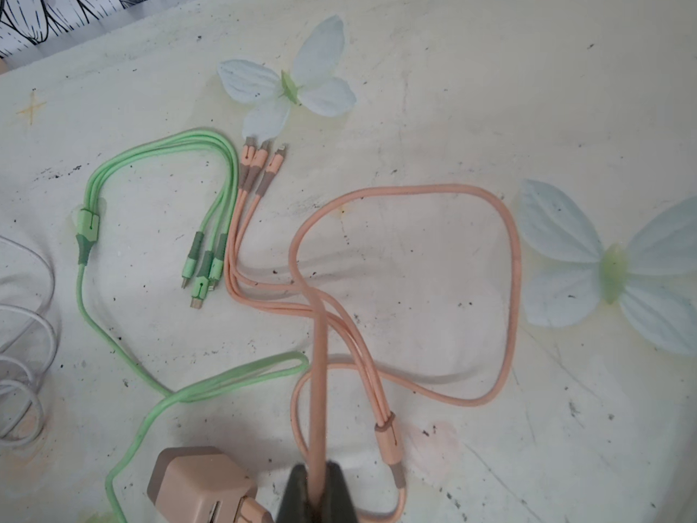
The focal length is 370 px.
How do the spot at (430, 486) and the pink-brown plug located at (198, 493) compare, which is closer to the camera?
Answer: the pink-brown plug located at (198, 493)
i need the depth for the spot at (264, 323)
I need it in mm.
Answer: 240 mm
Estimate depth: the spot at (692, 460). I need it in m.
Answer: 0.194 m
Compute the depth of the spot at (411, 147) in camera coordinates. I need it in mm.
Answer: 254 mm
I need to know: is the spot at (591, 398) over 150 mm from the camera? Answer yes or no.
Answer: yes
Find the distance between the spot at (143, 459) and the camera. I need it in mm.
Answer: 230 mm
